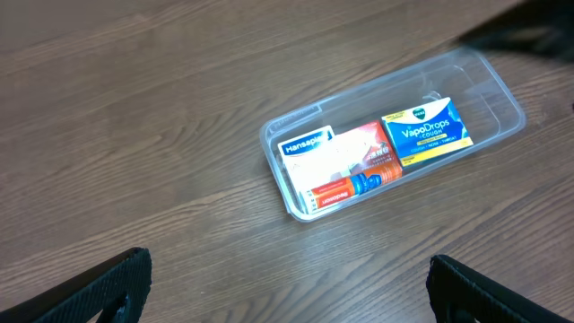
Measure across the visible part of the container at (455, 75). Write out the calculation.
Physical size ~ 31.9 cm
Edge pixels: (275, 178), (507, 88)
Size in the image = sqrt((507 - 275)**2 + (178 - 88)**2) = 249 px
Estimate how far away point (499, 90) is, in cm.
37.5
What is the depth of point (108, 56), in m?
0.510
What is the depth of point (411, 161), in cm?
41.5
